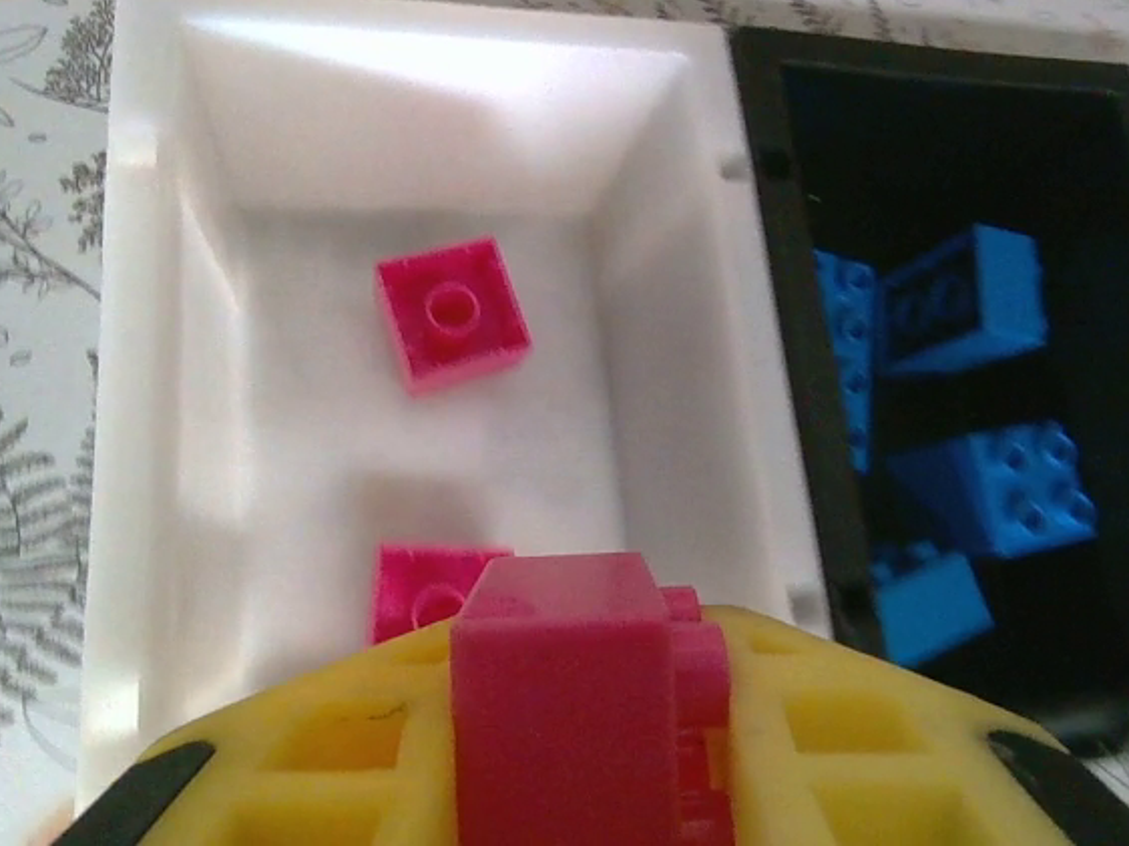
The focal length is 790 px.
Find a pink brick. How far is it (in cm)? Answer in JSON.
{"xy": [555, 656], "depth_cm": 6.2}
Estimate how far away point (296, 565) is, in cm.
19.3
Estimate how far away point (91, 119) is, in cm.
20.7
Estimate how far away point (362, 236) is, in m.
0.217
